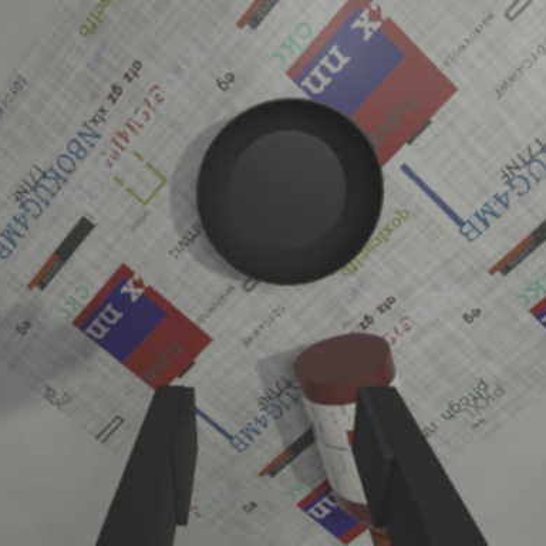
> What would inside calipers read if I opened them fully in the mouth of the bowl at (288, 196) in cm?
10.2
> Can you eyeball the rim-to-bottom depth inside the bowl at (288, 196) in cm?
2.6
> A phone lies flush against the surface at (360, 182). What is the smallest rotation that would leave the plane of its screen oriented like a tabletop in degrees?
46
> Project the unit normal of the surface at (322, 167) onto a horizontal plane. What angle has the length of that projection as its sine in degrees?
0
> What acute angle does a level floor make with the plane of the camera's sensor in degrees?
16
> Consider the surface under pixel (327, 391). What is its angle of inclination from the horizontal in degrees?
26
